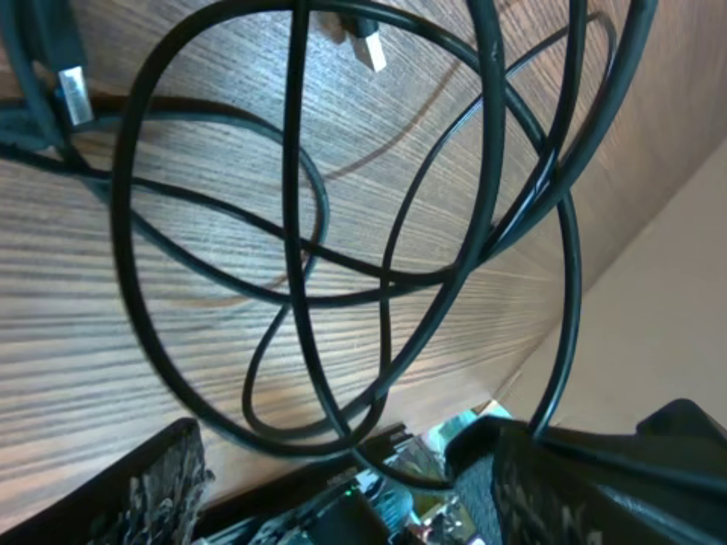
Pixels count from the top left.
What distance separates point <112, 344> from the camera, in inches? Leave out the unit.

7

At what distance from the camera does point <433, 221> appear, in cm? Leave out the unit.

28

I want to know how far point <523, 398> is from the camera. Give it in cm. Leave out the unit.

88

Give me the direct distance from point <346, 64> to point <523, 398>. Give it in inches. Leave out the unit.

33

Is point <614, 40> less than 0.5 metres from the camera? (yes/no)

Yes

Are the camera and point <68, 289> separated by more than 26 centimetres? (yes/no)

No

